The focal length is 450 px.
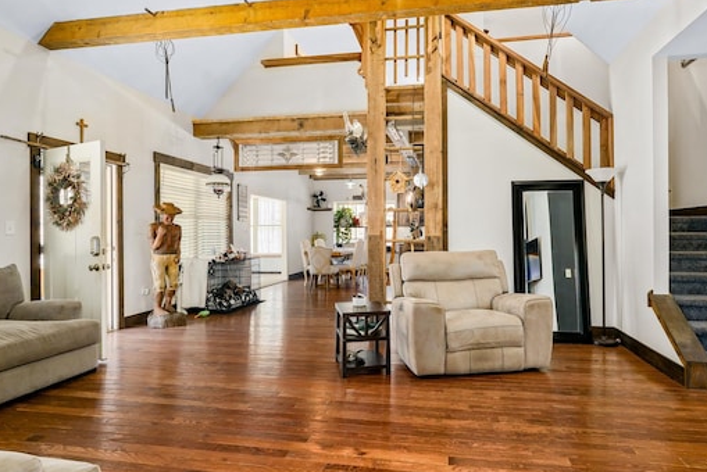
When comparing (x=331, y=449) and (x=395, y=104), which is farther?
(x=395, y=104)

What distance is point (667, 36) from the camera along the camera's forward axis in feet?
10.8

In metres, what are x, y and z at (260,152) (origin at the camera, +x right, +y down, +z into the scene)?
(-1.69, -1.55, 8.40)

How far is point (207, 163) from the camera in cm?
760

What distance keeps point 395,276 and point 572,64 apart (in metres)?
3.64

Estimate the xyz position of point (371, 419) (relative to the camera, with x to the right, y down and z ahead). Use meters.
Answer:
(0.11, 1.09, 2.75)

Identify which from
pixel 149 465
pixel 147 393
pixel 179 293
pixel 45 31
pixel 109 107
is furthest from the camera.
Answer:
pixel 179 293

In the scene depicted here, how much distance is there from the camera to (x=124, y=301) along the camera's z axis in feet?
18.7

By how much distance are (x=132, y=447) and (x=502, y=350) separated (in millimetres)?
2507

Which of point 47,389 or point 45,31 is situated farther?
point 45,31

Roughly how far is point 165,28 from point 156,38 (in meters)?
0.17

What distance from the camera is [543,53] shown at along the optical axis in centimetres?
547

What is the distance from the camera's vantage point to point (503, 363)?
11.5 feet

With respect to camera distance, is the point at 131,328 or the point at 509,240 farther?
the point at 131,328

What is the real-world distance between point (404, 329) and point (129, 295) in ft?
12.6

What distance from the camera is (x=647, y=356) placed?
147 inches

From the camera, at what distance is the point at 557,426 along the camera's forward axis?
256 centimetres

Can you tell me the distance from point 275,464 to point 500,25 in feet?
19.5

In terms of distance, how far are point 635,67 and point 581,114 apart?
1.11 metres

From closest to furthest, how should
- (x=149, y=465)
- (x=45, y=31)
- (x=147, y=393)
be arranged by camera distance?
(x=149, y=465) < (x=147, y=393) < (x=45, y=31)

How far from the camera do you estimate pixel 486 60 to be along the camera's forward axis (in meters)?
4.81

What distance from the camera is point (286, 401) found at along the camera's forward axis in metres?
3.08

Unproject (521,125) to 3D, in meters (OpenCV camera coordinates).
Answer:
(1.81, -1.19, 4.71)
